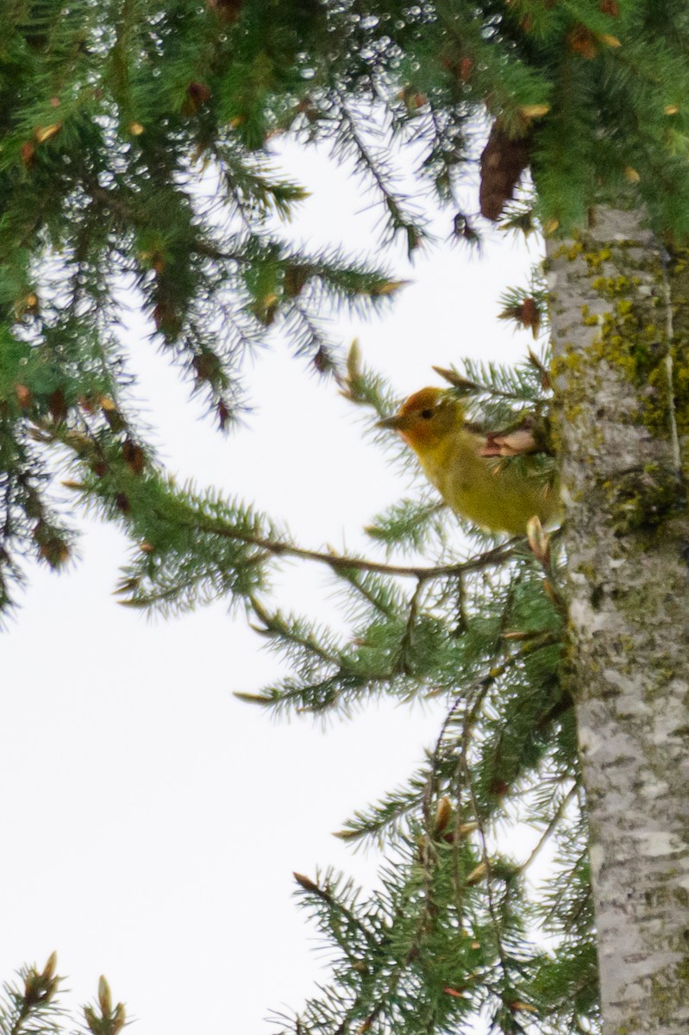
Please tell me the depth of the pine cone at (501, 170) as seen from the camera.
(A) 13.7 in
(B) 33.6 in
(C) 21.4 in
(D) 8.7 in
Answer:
B
